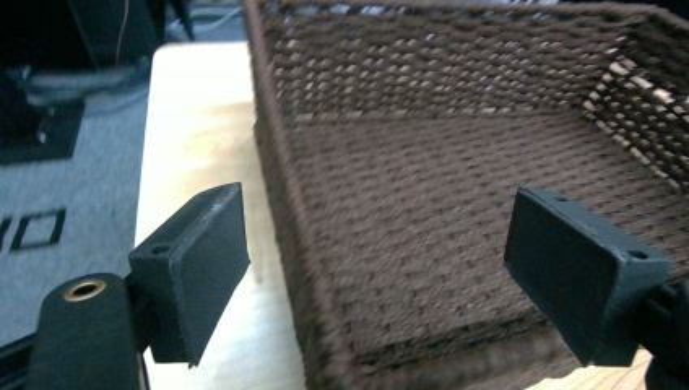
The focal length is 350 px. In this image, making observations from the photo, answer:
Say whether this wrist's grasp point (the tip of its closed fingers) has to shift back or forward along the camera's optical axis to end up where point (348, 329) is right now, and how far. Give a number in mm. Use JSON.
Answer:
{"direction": "forward", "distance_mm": 102}

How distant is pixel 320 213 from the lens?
270 mm

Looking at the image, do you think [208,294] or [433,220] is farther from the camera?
[433,220]

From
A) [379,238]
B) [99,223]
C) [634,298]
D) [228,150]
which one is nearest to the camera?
[634,298]

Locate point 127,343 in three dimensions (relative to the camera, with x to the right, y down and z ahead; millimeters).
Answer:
(-32, 22, 51)

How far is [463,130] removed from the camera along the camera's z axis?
359 millimetres

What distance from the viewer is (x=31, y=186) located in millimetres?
1008

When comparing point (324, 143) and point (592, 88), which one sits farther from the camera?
point (592, 88)

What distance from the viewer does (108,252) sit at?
2.935ft

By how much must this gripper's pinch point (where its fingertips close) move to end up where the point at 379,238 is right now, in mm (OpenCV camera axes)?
(16, 26, 148)

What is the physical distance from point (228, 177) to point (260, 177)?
0.027 metres

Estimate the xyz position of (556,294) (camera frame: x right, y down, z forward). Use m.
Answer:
(0.051, 0.024, 0.083)

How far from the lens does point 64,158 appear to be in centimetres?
108.8

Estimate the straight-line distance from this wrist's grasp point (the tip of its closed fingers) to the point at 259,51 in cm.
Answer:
13.8

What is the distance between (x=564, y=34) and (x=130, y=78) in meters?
1.470

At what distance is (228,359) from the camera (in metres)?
0.201

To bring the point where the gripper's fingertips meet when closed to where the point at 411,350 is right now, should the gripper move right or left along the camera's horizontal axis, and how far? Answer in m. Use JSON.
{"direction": "right", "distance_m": 0.031}

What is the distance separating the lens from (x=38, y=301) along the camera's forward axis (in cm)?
80.2

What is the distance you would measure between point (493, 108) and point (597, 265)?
13.81 inches

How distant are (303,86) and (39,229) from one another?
0.997 metres

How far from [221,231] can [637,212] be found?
36.7cm

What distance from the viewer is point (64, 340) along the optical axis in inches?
2.04

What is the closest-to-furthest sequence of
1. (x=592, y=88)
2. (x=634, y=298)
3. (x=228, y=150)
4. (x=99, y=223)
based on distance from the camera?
(x=634, y=298), (x=228, y=150), (x=592, y=88), (x=99, y=223)

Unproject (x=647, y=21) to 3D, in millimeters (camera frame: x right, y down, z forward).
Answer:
(290, -164, 333)

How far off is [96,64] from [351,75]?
4.688ft

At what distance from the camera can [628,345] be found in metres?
0.070
